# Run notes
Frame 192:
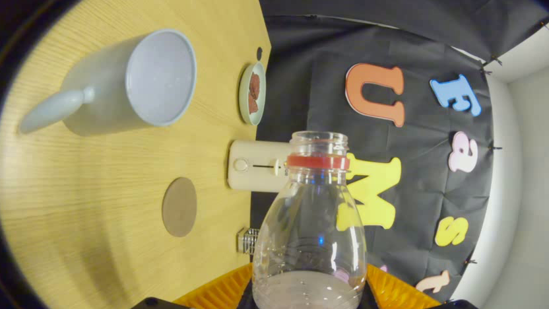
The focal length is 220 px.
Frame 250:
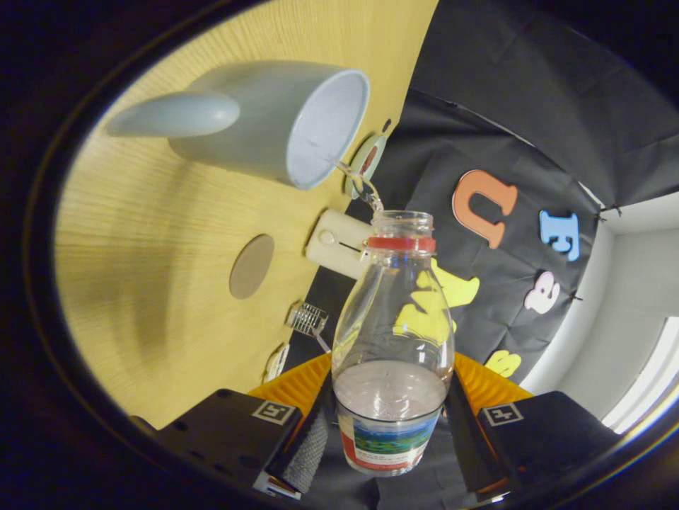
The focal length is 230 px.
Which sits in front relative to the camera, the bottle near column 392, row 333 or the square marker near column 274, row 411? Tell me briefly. The square marker, I think.
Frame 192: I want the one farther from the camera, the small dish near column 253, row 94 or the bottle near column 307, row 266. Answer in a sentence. The small dish is farther.
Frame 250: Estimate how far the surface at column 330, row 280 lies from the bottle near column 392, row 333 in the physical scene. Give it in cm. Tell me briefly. 76.3cm or so.
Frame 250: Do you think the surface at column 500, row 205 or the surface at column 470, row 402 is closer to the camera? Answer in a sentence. The surface at column 470, row 402 is closer.
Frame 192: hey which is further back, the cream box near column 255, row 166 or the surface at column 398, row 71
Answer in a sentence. The surface at column 398, row 71, it's more distant.
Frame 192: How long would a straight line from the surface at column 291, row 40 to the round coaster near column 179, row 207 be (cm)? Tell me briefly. Best guess: 91.7cm.
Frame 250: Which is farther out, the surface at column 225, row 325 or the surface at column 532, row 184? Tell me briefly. The surface at column 532, row 184, I'd say.
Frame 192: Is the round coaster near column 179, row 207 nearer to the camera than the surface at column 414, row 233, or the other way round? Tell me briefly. Going with the round coaster near column 179, row 207.
